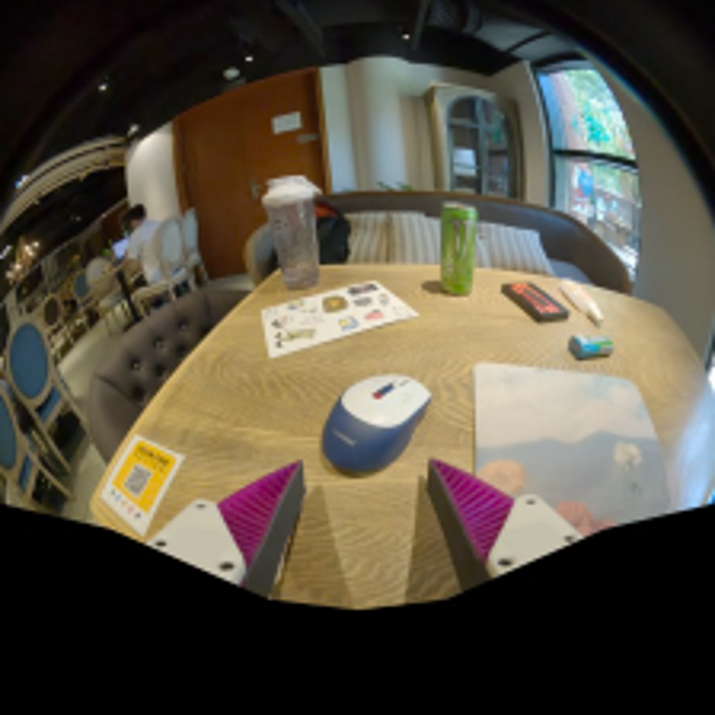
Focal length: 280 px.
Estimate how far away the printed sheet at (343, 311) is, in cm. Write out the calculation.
True span ≈ 21.1 cm
Edge pixels: (266, 334), (395, 297)
Span in the image = √((395 − 266)² + (334 − 297)²) = 134 px
Distance from the camera = focal length × true span / span in the image = 280 × 21.1 / 134 = 44.1 cm
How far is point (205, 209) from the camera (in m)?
2.77
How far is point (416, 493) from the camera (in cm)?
18.8
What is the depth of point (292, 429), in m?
0.25
